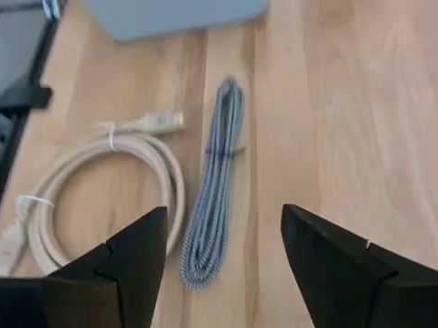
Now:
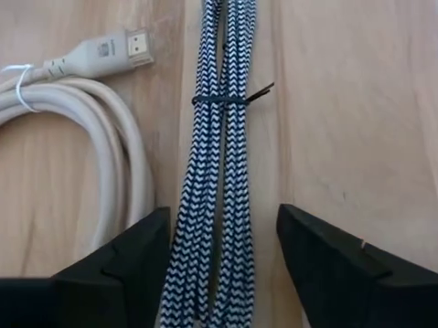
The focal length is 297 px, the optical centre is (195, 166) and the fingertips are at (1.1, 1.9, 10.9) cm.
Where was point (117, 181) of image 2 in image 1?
[170, 193]
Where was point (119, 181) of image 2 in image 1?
[171, 193]
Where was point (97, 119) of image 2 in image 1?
[156, 158]
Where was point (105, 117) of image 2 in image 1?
[160, 157]
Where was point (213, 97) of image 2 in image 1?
[216, 151]
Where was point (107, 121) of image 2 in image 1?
[162, 160]
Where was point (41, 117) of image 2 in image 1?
[117, 154]
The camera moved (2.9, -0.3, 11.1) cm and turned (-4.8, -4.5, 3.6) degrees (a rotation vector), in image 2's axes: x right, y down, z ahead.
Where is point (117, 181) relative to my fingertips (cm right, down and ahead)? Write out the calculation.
In image 1: (170, 193)
Lens distortion: small
With the camera's turn undone = (170, 193) rotated by (4.8, 4.5, -3.6) degrees = (194, 169)
Disparity in x = 194 - 117 = 77 px
Pixels from centre = 194 - 195 = -1 px
Depth = (focal length * move right - pixels from centre * move ahead) / disparity = (297 * 2.9 - (-1) * 11.1) / 77 = (861.3 - (-11.1)) / 77 = 872.4 / 77 = 11.3 cm
Right of the camera = (x - centre x) * depth / focal length = (117 - 195) * 11.3 / 297 = -3.0 cm
Down from the camera = (y - centre y) * depth / focal length = (181 - 166) * 11.3 / 297 = 0.6 cm
From the fingertips = (right, down, depth) - fingertips = (-3.0, 0.6, 11.3) - (1.1, 1.9, 10.9) = (-4.1, -1.3, 0.4) cm
Between the fingers? maybe
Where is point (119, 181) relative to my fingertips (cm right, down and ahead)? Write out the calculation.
In image 1: (171, 193)
Lens distortion: small
With the camera's turn undone = (171, 193) rotated by (4.8, 4.5, -3.6) degrees = (195, 169)
Disparity in x = 195 - 119 = 76 px
Pixels from centre = 195 - 195 = 0 px
Depth = (focal length * move right - pixels from centre * move ahead) / disparity = (297 * 2.9 - 0 * 11.1) / 76 = (861.3 - 0) / 76 = 861.3 / 76 = 11.3 cm
Right of the camera = (x - centre x) * depth / focal length = (119 - 195) * 11.3 / 297 = -2.9 cm
Down from the camera = (y - centre y) * depth / focal length = (181 - 166) * 11.3 / 297 = 0.6 cm
From the fingertips = (right, down, depth) - fingertips = (-2.9, 0.6, 11.3) - (1.1, 1.9, 10.9) = (-4.0, -1.3, 0.4) cm
Between the fingers? maybe
